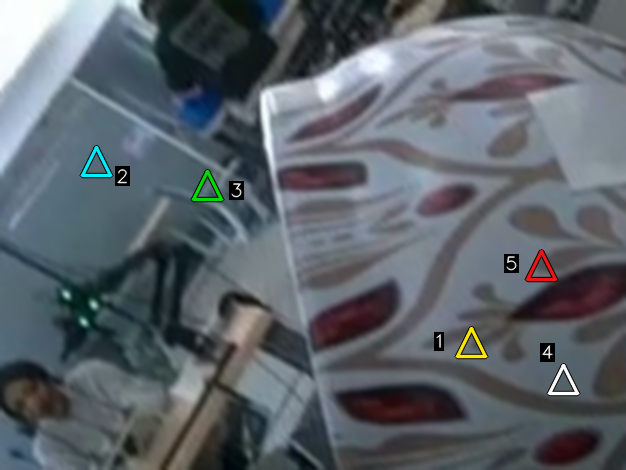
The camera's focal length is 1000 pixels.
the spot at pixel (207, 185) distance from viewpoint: 14.5 feet
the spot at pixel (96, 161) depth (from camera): 14.1 feet
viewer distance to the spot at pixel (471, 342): 0.2 feet
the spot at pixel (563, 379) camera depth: 0.2 feet
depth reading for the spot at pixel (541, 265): 0.2 feet
